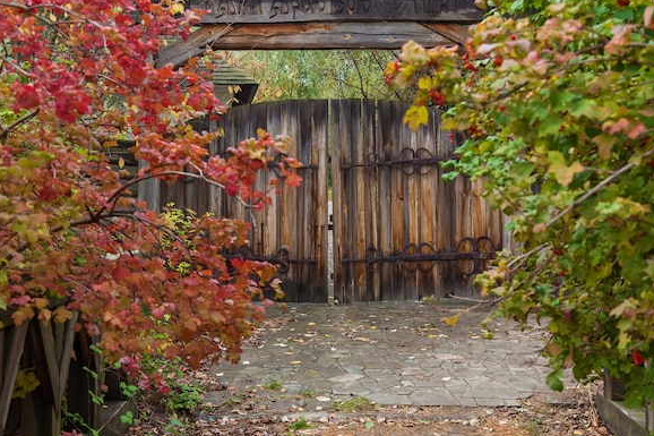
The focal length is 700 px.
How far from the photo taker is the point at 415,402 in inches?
173

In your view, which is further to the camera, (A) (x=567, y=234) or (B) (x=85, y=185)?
(B) (x=85, y=185)

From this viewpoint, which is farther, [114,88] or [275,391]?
[275,391]

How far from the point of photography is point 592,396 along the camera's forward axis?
169 inches

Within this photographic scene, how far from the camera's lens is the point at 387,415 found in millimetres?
4202

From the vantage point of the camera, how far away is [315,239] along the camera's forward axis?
294 inches

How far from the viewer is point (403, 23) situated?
6262mm

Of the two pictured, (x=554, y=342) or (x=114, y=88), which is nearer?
(x=554, y=342)

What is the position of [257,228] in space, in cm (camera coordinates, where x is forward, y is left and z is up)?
(748, 75, -11)

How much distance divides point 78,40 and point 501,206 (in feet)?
5.14

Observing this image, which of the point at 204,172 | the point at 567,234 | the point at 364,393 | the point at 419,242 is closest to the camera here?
the point at 567,234

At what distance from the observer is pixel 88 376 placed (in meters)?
3.54

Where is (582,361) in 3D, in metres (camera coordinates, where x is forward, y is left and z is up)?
(2.22, -0.82, -0.46)

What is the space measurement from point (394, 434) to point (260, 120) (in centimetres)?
443

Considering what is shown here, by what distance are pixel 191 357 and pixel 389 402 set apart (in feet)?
7.26

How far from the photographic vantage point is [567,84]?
1.78m

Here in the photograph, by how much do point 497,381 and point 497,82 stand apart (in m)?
3.54

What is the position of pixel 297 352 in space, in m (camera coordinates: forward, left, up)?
(5.65, 0.24, -1.09)

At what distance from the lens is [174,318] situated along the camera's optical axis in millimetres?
2509

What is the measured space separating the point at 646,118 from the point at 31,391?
2.53m

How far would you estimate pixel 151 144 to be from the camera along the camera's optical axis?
248 cm

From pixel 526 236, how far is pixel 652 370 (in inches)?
21.2

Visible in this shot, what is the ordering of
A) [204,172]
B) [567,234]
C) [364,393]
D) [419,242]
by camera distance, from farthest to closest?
1. [419,242]
2. [364,393]
3. [204,172]
4. [567,234]
